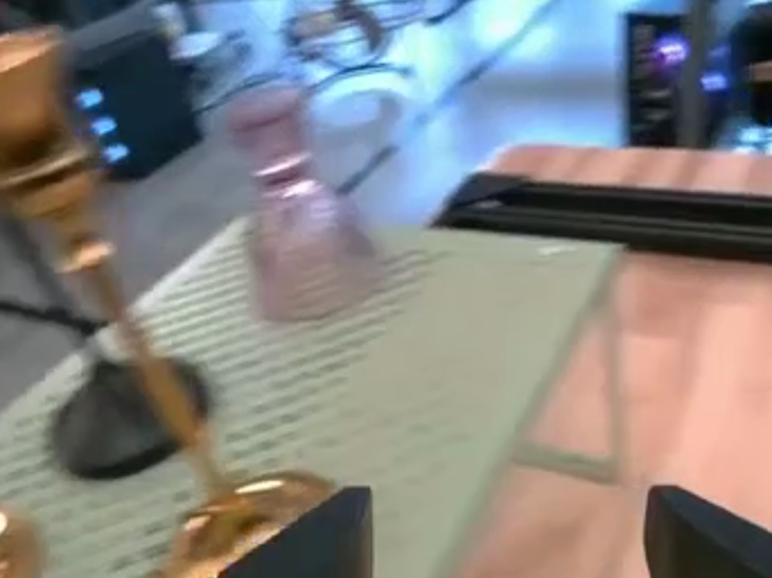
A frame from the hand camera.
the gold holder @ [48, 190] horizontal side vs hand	left
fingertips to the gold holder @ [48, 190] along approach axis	8.0 centimetres
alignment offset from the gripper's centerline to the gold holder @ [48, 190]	10.4 centimetres to the left and 4.3 centimetres up
